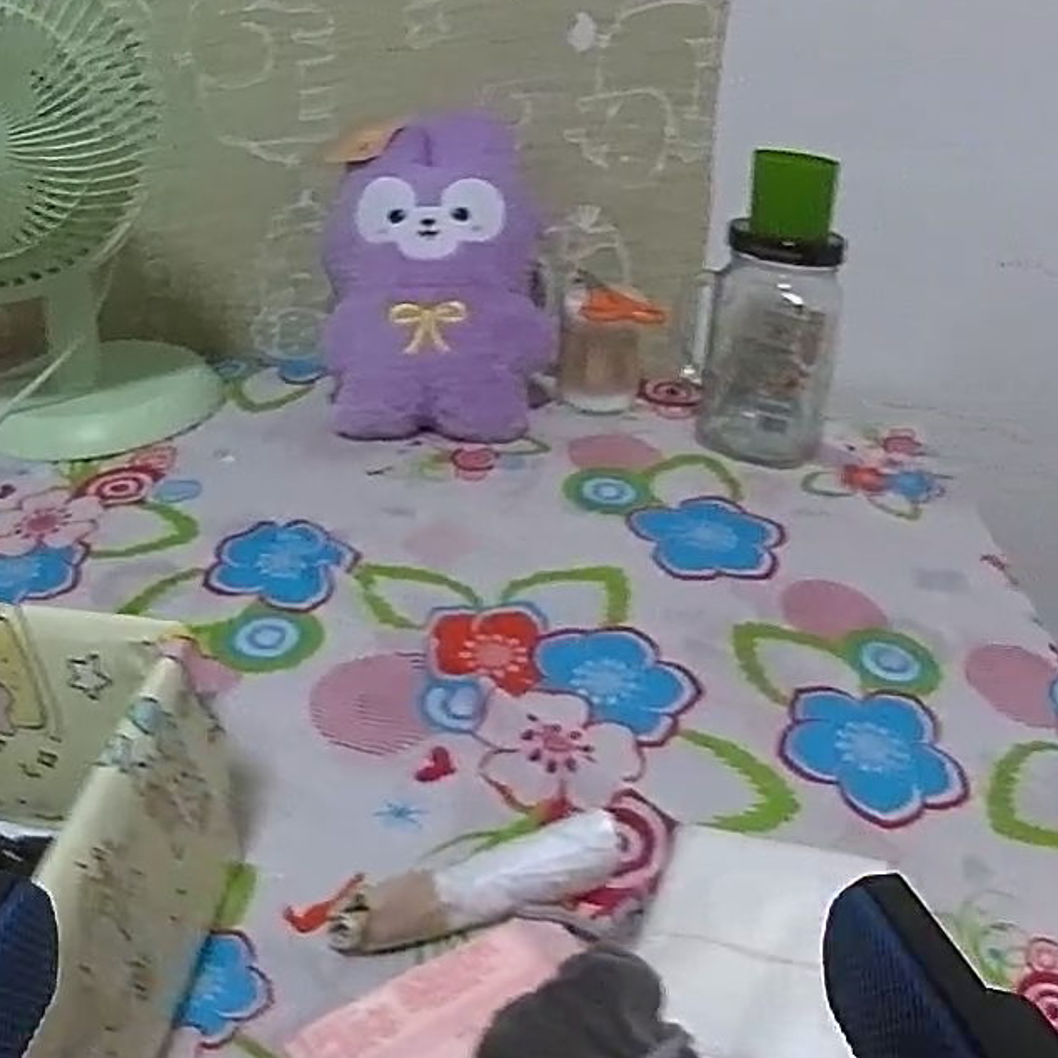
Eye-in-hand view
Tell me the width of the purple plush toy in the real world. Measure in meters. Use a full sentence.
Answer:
The breadth of the purple plush toy is about 0.128 meters.
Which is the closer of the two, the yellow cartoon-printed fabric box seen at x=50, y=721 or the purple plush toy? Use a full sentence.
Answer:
Looking at the yellow cartoon-printed fabric box seen at x=50, y=721 and the purple plush toy, the camera sits closer to the yellow cartoon-printed fabric box.
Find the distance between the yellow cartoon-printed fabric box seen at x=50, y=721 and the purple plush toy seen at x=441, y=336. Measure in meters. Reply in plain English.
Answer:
Straight-line distance, the yellow cartoon-printed fabric box seen at x=50, y=721 to the purple plush toy seen at x=441, y=336: 0.381 meters.
